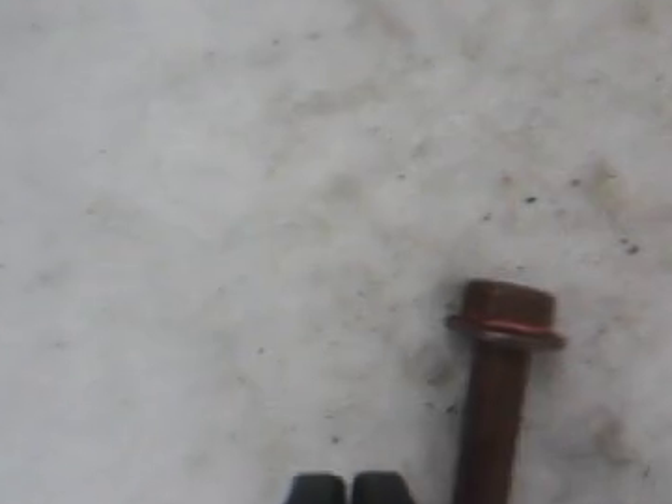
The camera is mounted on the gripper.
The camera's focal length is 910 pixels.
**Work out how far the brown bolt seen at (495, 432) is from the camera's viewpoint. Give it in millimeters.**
~151 millimeters

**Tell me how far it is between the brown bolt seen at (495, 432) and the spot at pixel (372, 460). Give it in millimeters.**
~24 millimeters

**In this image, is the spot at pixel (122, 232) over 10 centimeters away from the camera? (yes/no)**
yes

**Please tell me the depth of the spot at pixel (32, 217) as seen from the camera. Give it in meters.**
~0.160 meters

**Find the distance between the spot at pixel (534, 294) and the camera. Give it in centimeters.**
~15.0 centimeters

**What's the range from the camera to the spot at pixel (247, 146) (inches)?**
~6.3 inches

